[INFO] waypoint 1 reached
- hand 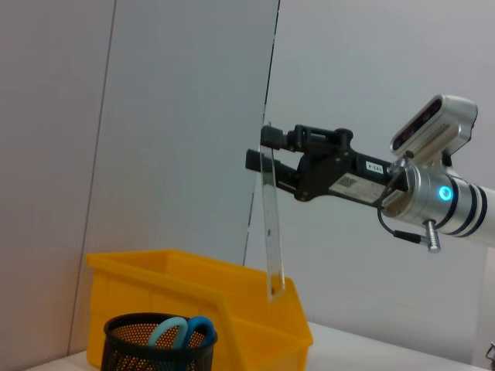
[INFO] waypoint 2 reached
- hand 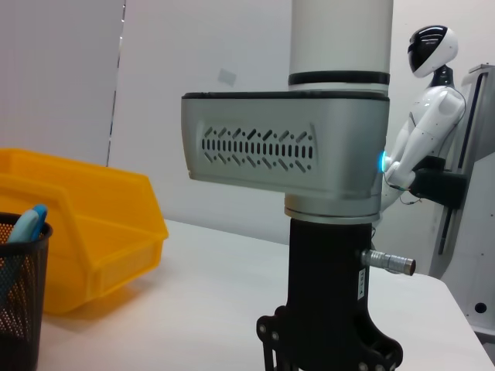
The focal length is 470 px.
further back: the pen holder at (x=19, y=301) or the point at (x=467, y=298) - the point at (x=467, y=298)
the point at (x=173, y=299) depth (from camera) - 50.8 cm
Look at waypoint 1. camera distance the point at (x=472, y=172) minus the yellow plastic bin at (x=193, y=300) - 30.7 cm
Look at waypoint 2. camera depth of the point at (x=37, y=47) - 63.1 cm
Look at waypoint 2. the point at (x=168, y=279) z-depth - 56.1 cm
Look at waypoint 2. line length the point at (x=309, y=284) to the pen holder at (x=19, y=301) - 19.3 cm
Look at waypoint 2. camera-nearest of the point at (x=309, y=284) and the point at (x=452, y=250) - the point at (x=309, y=284)
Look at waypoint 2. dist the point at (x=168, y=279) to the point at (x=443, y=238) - 166.3 cm
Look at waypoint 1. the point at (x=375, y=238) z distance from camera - 80.0 cm
